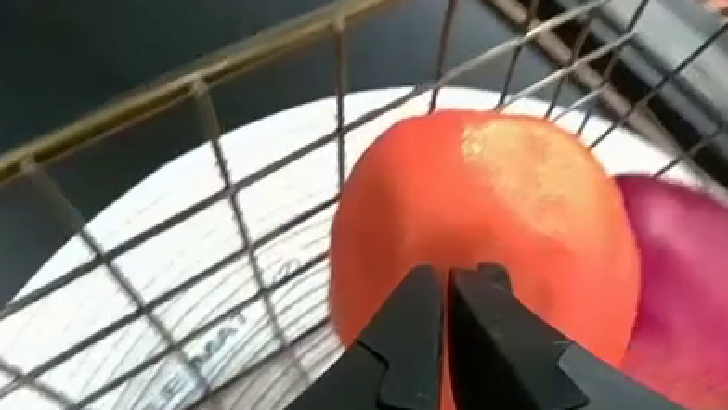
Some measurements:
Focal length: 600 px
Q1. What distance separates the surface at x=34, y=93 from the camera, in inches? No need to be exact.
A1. 9 in

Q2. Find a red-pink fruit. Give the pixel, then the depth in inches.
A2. x=706, y=303, 6 in

